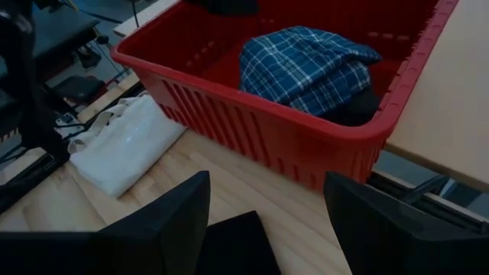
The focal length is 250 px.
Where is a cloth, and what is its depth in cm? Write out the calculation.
Pixel: (304, 69)
Edge pixels: (243, 47), (365, 88)
Apparent span = sqrt((365 - 243)^2 + (88 - 47)^2) = 129 px
Actual span ≈ 23.6 cm
Depth = focal length * actual span / apparent span = 250 * 23.6 / 129 = 45.7 cm
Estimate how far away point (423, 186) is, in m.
0.42
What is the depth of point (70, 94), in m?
2.07
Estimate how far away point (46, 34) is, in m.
1.01
